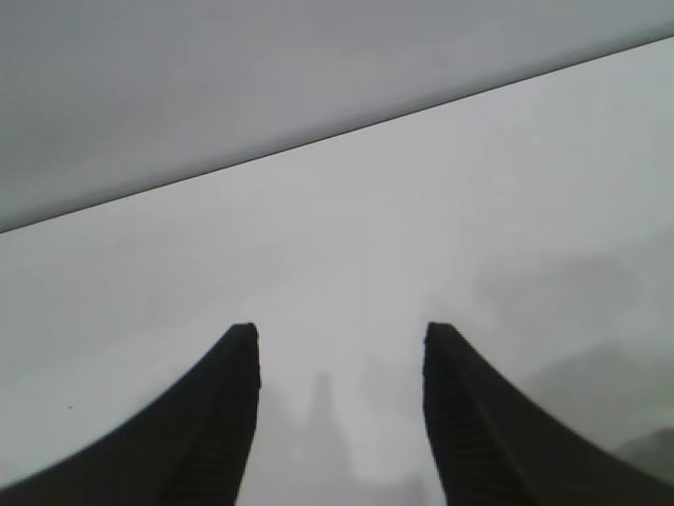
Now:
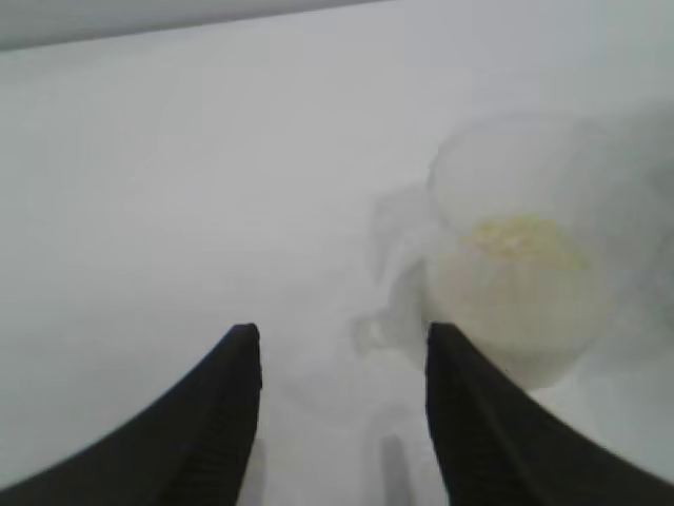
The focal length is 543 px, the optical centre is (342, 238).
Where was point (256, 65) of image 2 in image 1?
[58, 341]
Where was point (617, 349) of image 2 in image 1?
out of view
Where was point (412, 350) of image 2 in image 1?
out of view
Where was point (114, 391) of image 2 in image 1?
out of view
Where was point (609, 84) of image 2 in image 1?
hidden
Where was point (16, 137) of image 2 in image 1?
out of view
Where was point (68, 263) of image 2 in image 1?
out of view
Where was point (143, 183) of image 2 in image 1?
out of view
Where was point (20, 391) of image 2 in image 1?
out of view
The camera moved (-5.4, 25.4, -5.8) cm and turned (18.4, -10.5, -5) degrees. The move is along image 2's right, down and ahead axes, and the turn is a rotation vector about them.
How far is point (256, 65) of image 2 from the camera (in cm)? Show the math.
Same point in image 1: (58, 341)
Lens distortion: small
Without the rotation = (58, 341) rotated by (-18.4, 10.5, 5) degrees = (137, 500)
Shift in y = 500 − 65 = 435 px
Pixels from centre = 500 − 238 = 262 px
Depth = (focal length × move down − pixels from centre × move ahead) ÷ shift = (543 × 25.4 − 262 × (-5.8)) ÷ 435 = (13792.2 − (-1519.6)) ÷ 435 = 15311.8 ÷ 435 = 35.2 cm
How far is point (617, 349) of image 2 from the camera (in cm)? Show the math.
Same point in image 1: out of view, so can't triangulate
Depth by eye ≈ 20.2 cm
